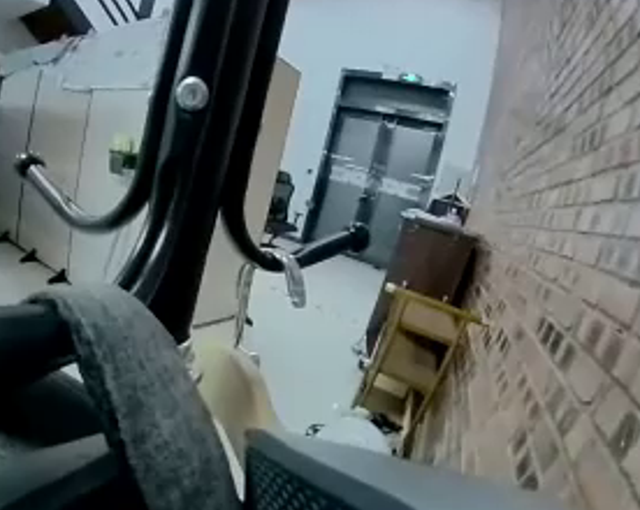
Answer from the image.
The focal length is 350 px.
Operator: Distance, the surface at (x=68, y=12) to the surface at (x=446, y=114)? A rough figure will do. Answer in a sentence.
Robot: The real-world distance between the surface at (x=68, y=12) and the surface at (x=446, y=114) is approximately 427 cm.
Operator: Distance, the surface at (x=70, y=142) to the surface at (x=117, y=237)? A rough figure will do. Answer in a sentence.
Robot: The real-world distance between the surface at (x=70, y=142) and the surface at (x=117, y=237) is approximately 77 cm.
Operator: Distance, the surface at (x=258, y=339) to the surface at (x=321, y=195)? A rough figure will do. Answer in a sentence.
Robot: The real-world distance between the surface at (x=258, y=339) and the surface at (x=321, y=195) is approximately 300 cm.
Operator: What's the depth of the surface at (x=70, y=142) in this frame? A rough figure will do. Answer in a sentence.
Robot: Along the camera's viewing axis, the surface at (x=70, y=142) is 174 cm out.
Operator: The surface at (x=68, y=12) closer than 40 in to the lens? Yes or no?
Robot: No
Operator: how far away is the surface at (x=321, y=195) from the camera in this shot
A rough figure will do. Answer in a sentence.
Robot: The surface at (x=321, y=195) sits 480 cm from the camera.
